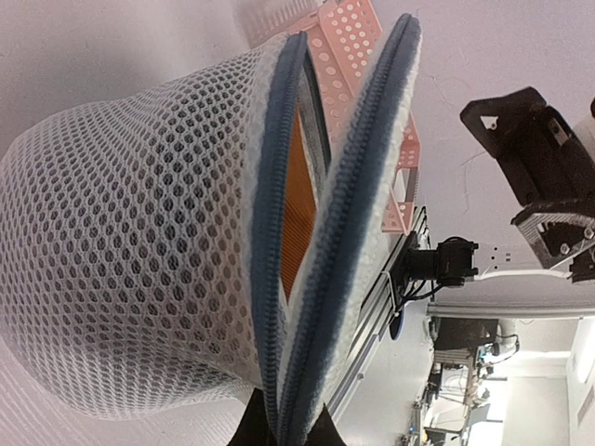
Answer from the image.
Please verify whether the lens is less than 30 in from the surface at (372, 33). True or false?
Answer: true
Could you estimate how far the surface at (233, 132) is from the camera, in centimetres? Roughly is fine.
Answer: 8 cm
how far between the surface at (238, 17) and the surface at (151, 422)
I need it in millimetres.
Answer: 360 mm
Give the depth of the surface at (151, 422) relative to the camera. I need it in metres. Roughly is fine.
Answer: 0.18 m
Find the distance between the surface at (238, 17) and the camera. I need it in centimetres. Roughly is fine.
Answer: 27 cm
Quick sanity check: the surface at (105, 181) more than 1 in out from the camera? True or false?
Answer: true
